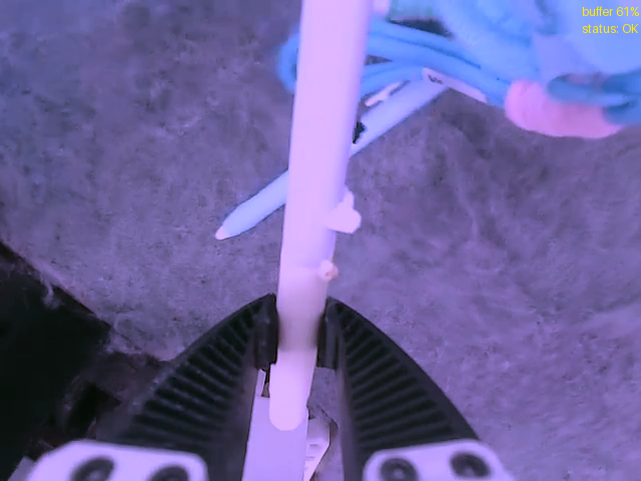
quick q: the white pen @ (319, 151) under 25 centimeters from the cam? yes
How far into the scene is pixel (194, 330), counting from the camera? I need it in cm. 24.3 centimeters
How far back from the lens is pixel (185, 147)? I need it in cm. 19.5 centimeters
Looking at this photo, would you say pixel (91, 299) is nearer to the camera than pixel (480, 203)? no
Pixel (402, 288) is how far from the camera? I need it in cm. 22.5 centimeters
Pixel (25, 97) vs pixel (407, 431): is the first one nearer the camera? no
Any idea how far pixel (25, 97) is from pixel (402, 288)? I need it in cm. 18.6 centimeters
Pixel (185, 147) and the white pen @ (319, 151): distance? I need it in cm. 10.9 centimeters
